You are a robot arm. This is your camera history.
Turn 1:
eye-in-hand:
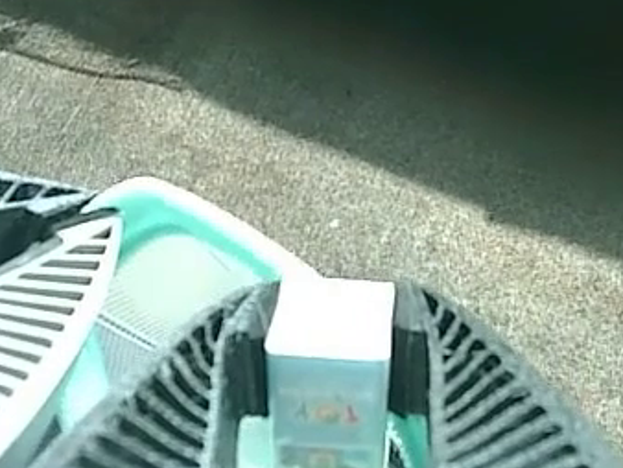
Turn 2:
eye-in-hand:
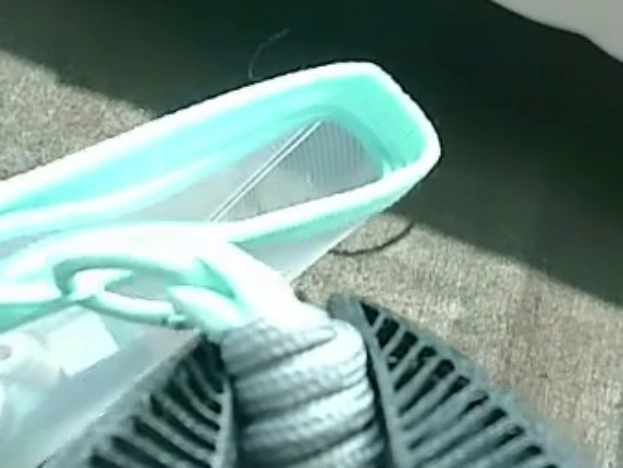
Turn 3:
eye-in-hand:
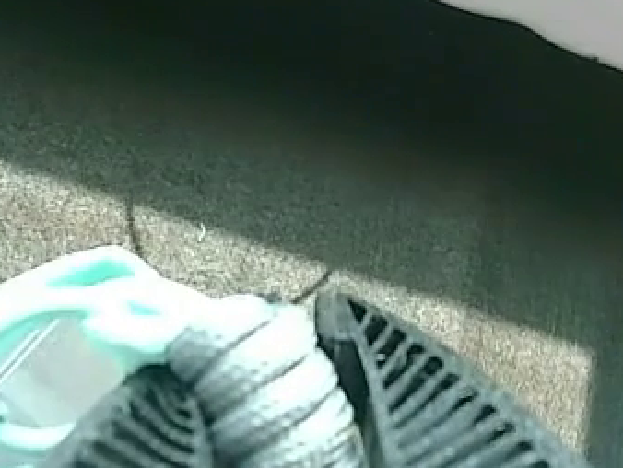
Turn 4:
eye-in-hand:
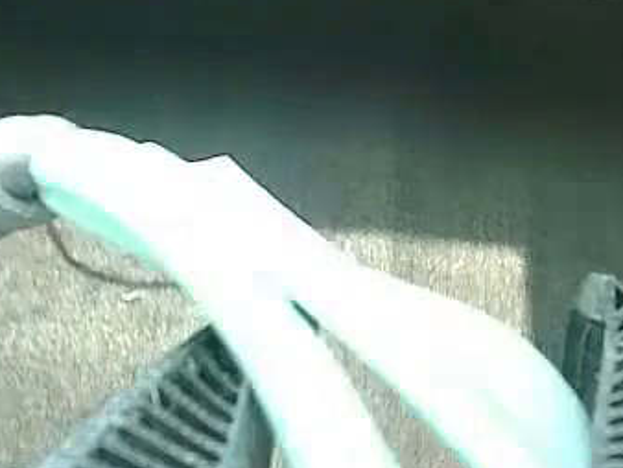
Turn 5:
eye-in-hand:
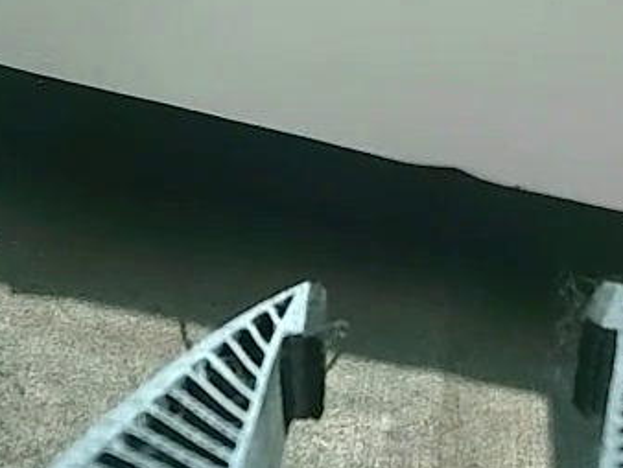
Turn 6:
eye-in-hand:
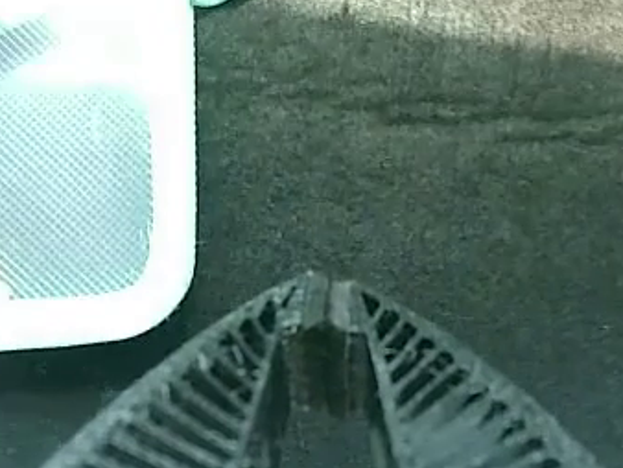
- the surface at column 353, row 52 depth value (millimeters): 276
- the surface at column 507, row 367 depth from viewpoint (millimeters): 257
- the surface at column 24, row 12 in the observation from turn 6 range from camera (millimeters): 271
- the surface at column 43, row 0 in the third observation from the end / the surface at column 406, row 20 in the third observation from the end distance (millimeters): 182
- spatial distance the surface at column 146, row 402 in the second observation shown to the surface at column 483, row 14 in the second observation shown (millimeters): 435
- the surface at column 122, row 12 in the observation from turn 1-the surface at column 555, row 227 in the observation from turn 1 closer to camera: surface at column 555, row 227 in the observation from turn 1
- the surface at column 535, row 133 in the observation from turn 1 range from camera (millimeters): 331
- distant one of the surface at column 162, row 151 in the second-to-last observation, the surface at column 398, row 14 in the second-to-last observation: surface at column 162, row 151 in the second-to-last observation
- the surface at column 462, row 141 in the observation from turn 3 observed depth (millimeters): 410
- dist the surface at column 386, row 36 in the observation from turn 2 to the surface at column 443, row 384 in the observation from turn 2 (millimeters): 387
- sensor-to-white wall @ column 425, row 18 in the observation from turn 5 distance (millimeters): 493
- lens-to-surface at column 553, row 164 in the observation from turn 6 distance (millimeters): 270
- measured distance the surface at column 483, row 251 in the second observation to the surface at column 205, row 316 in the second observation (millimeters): 318
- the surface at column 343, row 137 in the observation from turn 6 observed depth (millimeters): 270
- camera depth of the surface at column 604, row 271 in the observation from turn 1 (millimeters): 308
